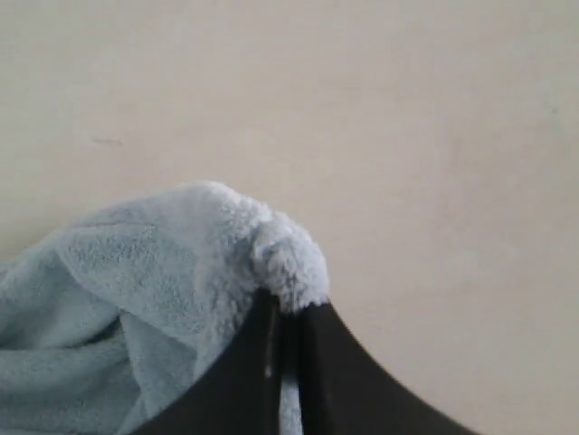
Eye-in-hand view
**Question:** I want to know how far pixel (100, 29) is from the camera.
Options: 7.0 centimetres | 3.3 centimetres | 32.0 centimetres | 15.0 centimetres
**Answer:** 32.0 centimetres

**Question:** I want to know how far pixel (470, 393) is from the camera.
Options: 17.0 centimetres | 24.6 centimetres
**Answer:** 24.6 centimetres

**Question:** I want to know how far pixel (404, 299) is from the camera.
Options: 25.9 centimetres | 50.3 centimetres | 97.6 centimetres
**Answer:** 25.9 centimetres

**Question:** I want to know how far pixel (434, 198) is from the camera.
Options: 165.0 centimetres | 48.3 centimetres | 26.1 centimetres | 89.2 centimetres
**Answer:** 26.1 centimetres

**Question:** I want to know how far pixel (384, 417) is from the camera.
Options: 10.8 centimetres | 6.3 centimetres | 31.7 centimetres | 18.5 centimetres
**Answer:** 6.3 centimetres

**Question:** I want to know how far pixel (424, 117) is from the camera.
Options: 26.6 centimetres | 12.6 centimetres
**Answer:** 26.6 centimetres

